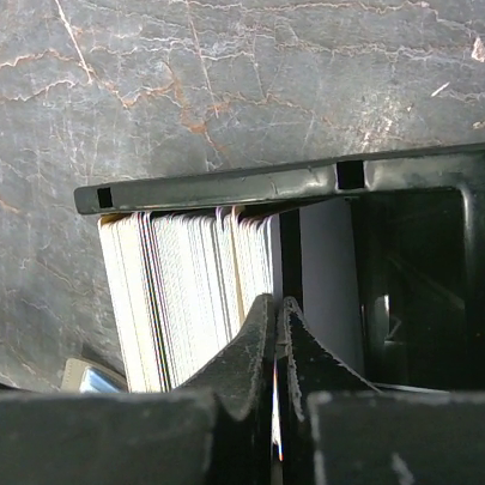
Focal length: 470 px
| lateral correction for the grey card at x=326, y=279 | Right: 0.8 inches |
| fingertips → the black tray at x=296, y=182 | 1.7 inches |
